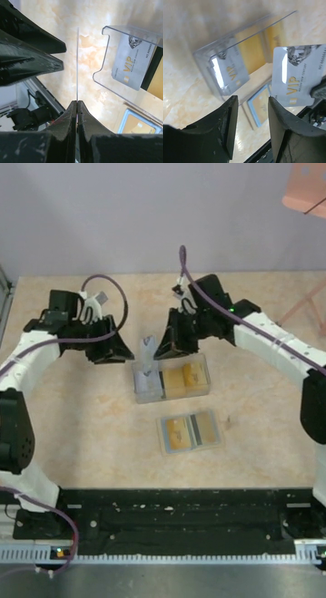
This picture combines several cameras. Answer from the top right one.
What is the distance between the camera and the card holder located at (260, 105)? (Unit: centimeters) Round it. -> 36 cm.
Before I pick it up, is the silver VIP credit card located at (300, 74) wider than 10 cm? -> No.
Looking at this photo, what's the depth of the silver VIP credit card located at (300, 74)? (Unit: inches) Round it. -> 6 in.
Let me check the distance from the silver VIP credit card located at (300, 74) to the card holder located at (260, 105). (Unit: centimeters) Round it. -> 22 cm.
